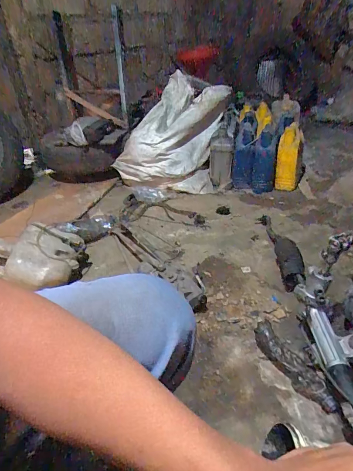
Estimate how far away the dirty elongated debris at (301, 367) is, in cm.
70.9
